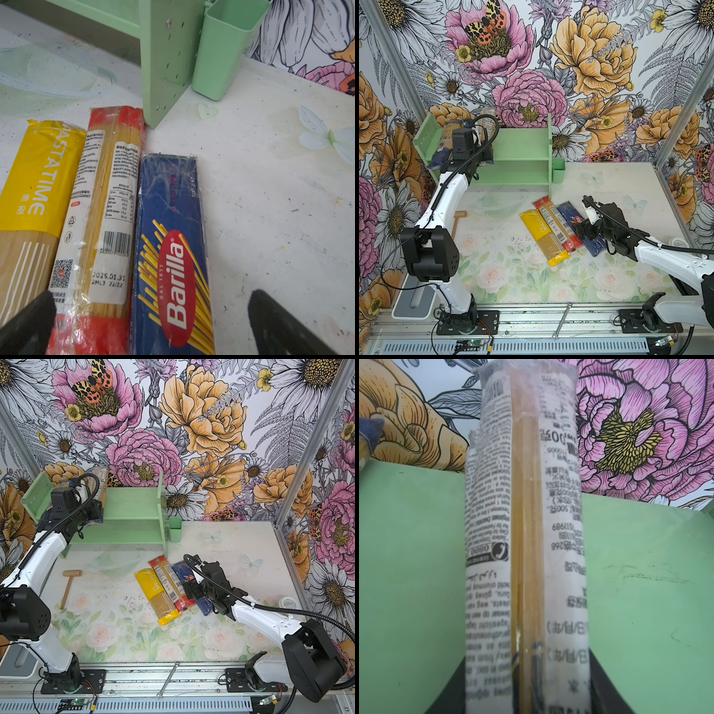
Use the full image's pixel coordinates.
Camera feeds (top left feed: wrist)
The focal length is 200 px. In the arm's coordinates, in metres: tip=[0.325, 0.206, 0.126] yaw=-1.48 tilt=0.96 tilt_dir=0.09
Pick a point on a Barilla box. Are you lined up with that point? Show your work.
Barilla box: at (171, 246)
Spot straight below the gripper: (149, 301)
Gap right in the picture ≈ 0.021 m
Gap up in the picture ≈ 0.041 m
Picture right, in the arm's axes = (cos(yaw), sin(yaw)) = (cos(-1.48), sin(-1.48)) = (0.091, -0.996)
Picture up, in the arm's axes = (-sin(yaw), cos(yaw)) = (0.996, 0.091)
Move = gap right × picture right + gap up × picture up = 0.021 × (0.091, -0.996) + 0.041 × (0.996, 0.091) = (0.043, -0.017) m
Target = tip + move = (0.325, 0.206) + (0.043, -0.017) = (0.368, 0.189) m
Distance to move = √(0.043² + (-0.017)²) = 0.046 m
Lined up (within 0.02 m)? 0.046 ≥ 0.02, so no
